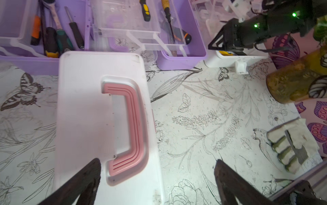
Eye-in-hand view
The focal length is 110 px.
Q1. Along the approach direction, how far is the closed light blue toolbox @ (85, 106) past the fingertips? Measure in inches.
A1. 3.4

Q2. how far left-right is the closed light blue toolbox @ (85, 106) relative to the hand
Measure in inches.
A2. left 4.3

